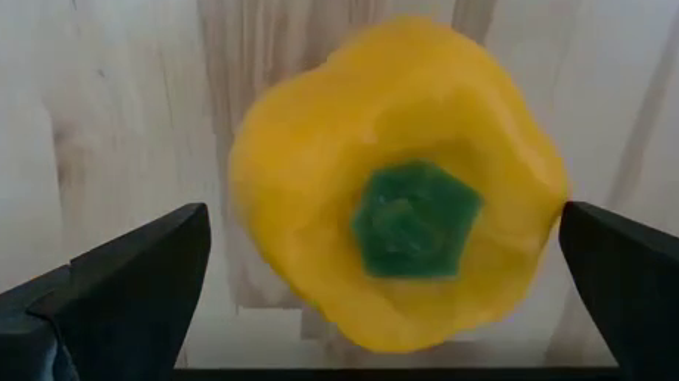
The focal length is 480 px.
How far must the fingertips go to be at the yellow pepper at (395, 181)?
1.1 centimeters
